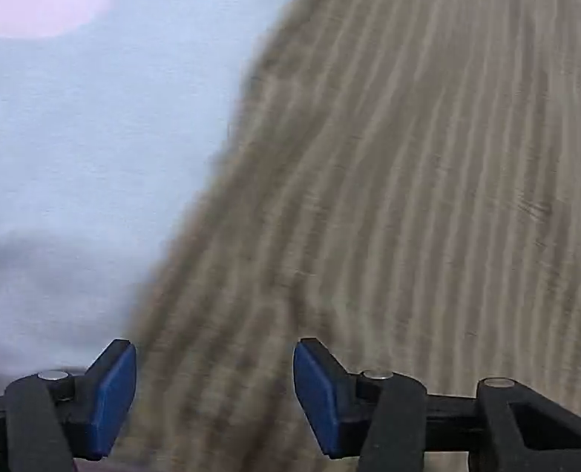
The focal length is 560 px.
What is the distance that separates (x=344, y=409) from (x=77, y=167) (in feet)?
0.416

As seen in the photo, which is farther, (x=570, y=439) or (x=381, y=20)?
(x=381, y=20)

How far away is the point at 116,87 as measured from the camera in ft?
0.648

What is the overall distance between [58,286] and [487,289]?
0.176 meters

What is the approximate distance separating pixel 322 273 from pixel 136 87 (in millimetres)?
100

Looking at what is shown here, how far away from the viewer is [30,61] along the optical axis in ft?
0.612

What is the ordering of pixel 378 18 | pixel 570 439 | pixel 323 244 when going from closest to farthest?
1. pixel 570 439
2. pixel 323 244
3. pixel 378 18

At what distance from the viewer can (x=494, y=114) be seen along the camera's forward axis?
0.286 metres

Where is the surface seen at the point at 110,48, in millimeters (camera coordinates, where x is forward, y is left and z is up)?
(203, 71, 75)

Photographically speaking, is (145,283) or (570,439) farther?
(145,283)

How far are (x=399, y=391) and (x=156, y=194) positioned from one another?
0.119 meters

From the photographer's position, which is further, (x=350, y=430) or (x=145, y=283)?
(x=145, y=283)

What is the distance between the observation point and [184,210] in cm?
19.0

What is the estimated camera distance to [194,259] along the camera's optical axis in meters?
0.183

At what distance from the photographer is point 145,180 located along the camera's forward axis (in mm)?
188

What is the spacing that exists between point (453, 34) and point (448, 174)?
105 mm

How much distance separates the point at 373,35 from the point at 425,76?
0.116 feet

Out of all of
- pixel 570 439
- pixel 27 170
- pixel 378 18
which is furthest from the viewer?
pixel 378 18

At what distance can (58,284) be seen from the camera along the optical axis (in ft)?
0.538

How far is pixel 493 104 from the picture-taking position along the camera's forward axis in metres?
0.291

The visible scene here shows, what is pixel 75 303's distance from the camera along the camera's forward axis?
16.5 centimetres

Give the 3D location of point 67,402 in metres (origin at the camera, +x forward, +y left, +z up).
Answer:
(0.097, 0.042, -0.033)

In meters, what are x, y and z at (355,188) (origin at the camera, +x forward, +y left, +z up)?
(0.225, -0.027, 0.019)
